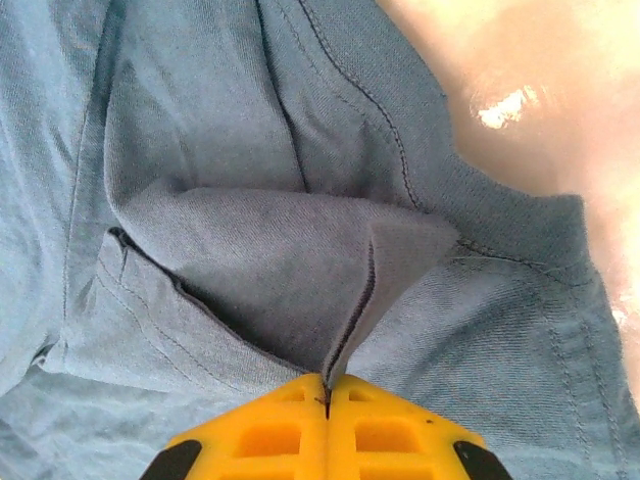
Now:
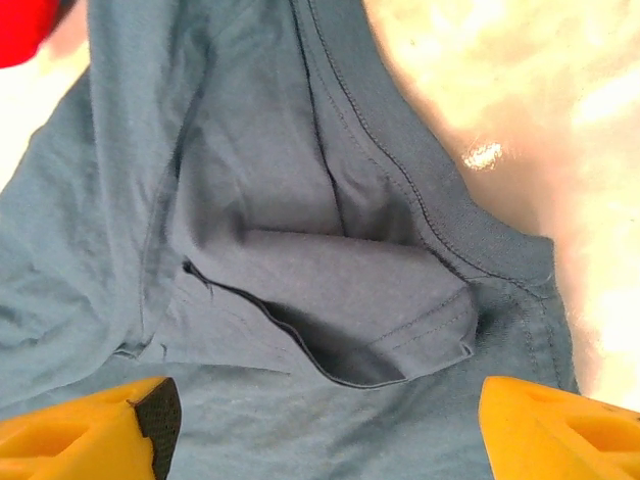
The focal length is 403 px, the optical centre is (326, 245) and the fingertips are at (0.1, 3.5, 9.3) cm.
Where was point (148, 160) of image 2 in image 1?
[61, 103]
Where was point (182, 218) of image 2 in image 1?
[108, 176]
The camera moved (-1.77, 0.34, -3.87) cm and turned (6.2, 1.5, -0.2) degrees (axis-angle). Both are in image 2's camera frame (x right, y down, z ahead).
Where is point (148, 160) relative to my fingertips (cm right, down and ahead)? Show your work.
Match in image 1: (61, 103)
Lens distortion: small
With the camera's turn undone = (61, 103) rotated by (-6.2, -1.5, 0.2) degrees = (55, 147)
Parallax in x = 55 - 148 = -93 px
Pixels from centre = 55 - 326 = -271 px
Depth = (focal length * move right - pixels from centre * move ahead) / parallax = (403 * (-1.77) - (-271) * (-3.87)) / (-93) = (-713.31 - 1048.77) / (-93) = -1762.08 / (-93) = 18.9 cm
Right of the camera = (x - centre x) * depth / focal length = (148 - 326) * 18.9 / 403 = -8.3 cm
Down from the camera = (y - centre y) * depth / focal length = (160 - 245) * 18.9 / 403 = -4.0 cm
Offset = (right, down, depth) - fingertips = (-8.3, -4.0, 18.9) - (0.1, 3.5, 9.3) = (-8.4, -7.5, 9.6) cm
Would the fingertips close on that exact spot? no
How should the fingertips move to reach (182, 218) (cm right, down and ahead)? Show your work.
Match in image 1: (108, 176)
Lens distortion: small
With the camera's turn undone = (108, 176) rotated by (-6.2, -1.5, 0.2) degrees = (97, 219)
Parallax in x = 97 - 182 = -85 px
Pixels from centre = 97 - 326 = -229 px
Depth = (focal length * move right - pixels from centre * move ahead) / parallax = (403 * (-1.77) - (-229) * (-3.87)) / (-85) = (-713.31 - 886.23) / (-85) = -1599.54 / (-85) = 18.8 cm
Right of the camera = (x - centre x) * depth / focal length = (182 - 326) * 18.8 / 403 = -6.7 cm
Down from the camera = (y - centre y) * depth / focal length = (218 - 245) * 18.8 / 403 = -1.3 cm
Offset = (right, down, depth) - fingertips = (-6.7, -1.3, 18.8) - (0.1, 3.5, 9.3) = (-6.8, -4.8, 9.5) cm
Would the fingertips close on that exact spot? no
